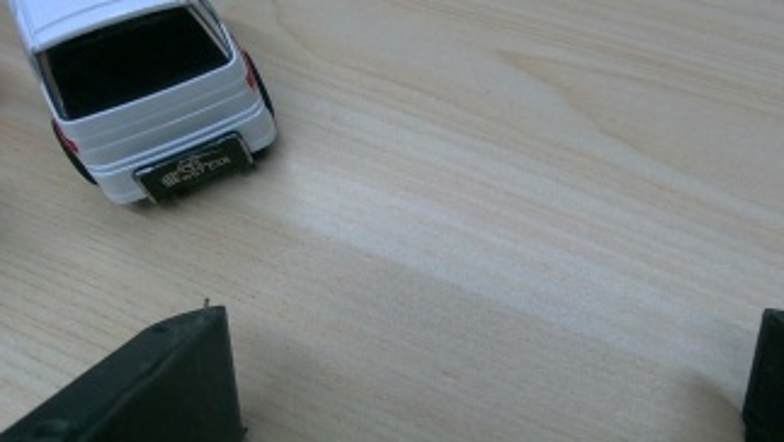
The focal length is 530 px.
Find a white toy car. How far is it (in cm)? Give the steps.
Pixel: (154, 88)
Edge pixels: (50, 113), (235, 46)
Size in pixels = sqrt((235 - 50)^2 + (113 - 46)^2) = 197 px
Actual size ≈ 3.6 cm
Depth = focal length * actual size / size in pixels = 530 * 3.6 / 197 = 9.7 cm
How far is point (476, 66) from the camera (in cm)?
13.9
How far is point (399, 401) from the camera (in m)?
0.10
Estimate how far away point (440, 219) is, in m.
0.12
